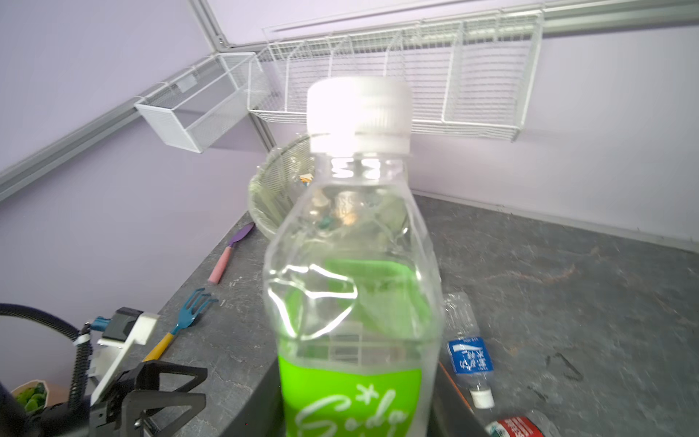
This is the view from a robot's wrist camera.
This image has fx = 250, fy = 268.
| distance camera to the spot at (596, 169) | 49.2 centimetres |
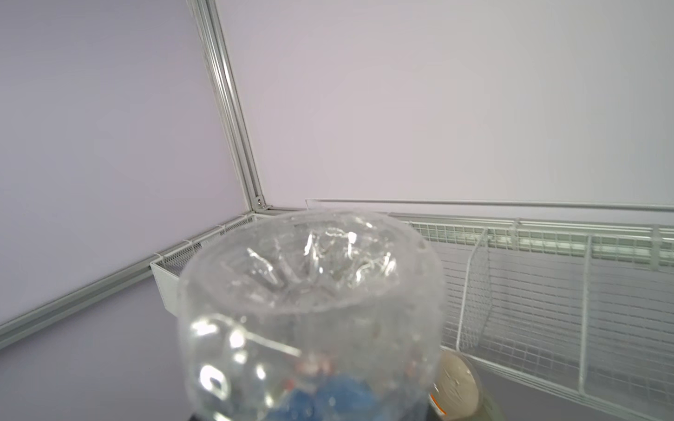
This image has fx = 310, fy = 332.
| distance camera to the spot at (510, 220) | 43.9 centimetres |
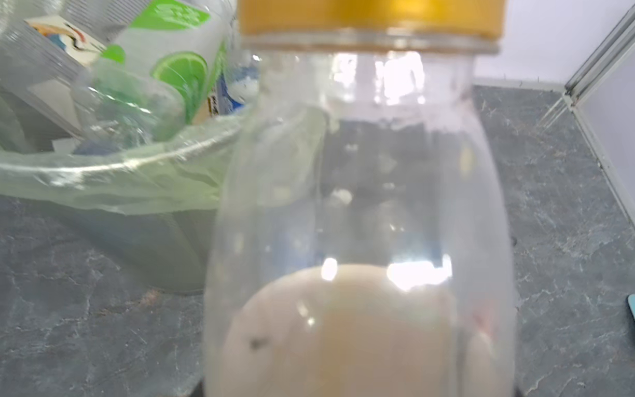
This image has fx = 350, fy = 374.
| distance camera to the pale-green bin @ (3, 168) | 17.0 centimetres |
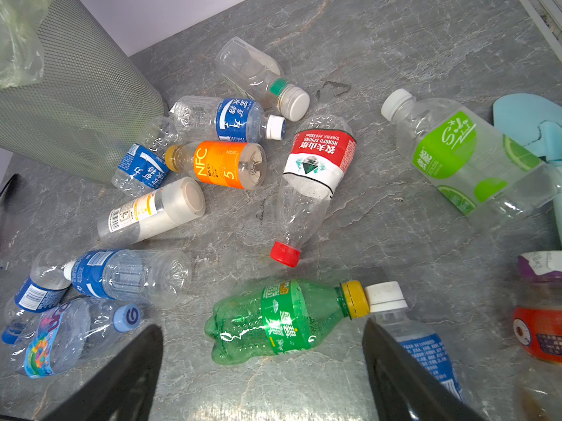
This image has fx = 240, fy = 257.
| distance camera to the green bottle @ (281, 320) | 21.8 centimetres |
